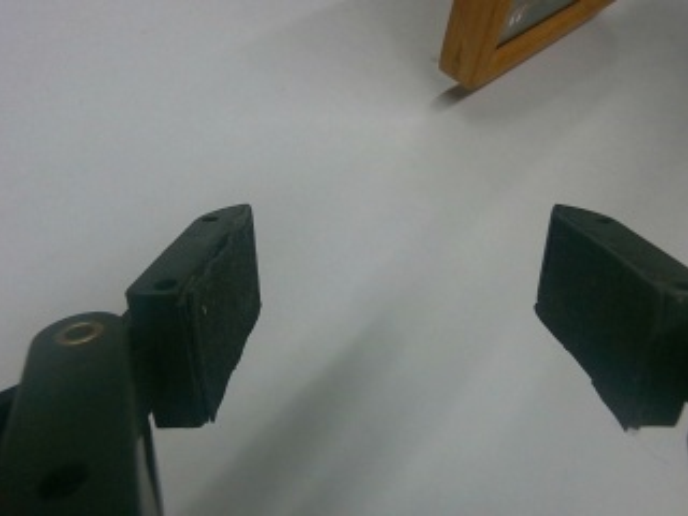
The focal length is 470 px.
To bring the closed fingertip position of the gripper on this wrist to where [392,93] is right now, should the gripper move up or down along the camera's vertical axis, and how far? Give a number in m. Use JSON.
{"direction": "up", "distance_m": 0.074}

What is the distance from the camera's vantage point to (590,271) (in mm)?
87

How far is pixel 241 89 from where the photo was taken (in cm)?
20.4

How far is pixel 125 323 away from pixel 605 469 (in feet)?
0.535

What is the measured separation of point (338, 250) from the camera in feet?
0.580

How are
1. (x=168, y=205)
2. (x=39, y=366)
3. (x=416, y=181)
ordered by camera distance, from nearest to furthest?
(x=39, y=366)
(x=168, y=205)
(x=416, y=181)

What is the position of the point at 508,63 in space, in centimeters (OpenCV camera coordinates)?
(8.5, -10.0, 23.5)

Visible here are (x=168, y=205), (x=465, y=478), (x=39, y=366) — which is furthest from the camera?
(x=168, y=205)

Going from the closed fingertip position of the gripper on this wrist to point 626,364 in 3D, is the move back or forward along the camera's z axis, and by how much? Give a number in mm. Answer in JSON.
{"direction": "back", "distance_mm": 29}

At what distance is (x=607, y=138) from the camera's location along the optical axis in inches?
9.66

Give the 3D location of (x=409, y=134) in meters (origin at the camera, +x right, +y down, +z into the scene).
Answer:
(0.030, -0.057, 0.213)

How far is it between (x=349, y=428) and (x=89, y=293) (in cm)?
9.2

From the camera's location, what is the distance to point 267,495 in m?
0.134

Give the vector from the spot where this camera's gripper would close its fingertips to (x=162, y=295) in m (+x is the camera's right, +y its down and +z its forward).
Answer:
(-0.039, 0.010, -0.033)

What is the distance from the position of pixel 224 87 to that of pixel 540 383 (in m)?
0.175

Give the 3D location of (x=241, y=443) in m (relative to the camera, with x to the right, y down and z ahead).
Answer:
(-0.030, 0.055, 0.139)

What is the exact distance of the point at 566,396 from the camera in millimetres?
168

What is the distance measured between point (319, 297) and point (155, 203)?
2.65 inches

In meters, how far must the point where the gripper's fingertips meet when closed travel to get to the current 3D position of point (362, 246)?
0.073

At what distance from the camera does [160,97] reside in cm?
19.2

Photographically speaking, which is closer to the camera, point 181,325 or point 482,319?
point 181,325

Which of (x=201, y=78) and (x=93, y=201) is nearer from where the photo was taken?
(x=93, y=201)

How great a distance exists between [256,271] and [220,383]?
2.9 centimetres

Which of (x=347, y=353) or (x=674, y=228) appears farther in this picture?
(x=674, y=228)

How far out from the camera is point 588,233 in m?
0.088

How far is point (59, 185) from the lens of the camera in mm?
165

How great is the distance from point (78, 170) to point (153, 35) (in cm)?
7.7
